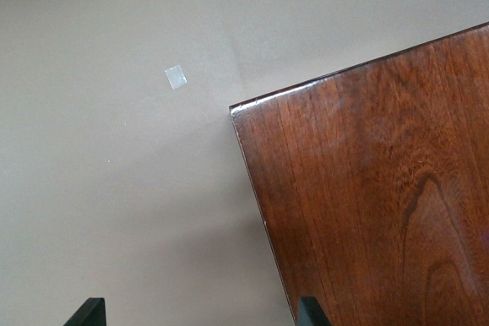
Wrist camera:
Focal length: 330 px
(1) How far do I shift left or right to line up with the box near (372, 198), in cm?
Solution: right by 14.8 centimetres
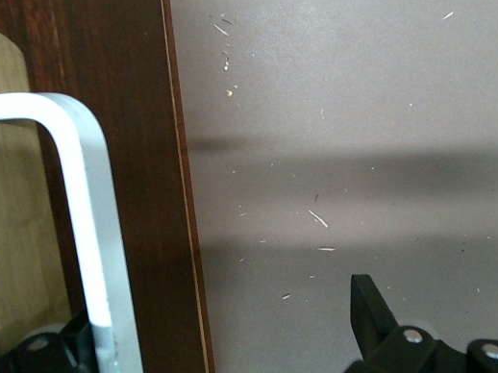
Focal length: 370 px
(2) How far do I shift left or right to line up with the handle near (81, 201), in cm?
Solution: left by 4.4 centimetres
